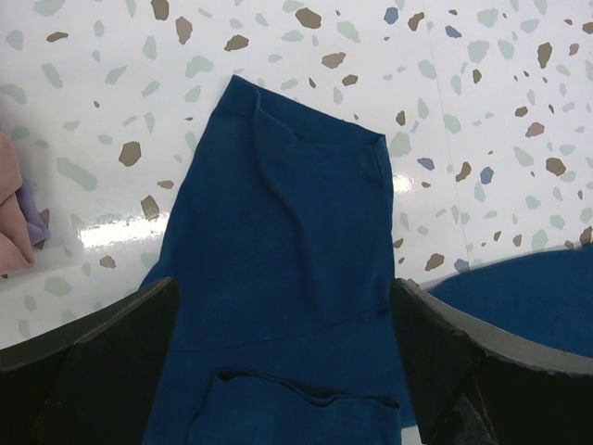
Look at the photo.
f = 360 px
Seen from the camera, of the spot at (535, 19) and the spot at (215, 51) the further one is the spot at (535, 19).
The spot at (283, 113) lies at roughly 28 centimeters from the camera.
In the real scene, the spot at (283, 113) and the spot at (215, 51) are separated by 7 centimeters, point to point.
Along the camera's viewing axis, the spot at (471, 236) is 30 centimeters out.
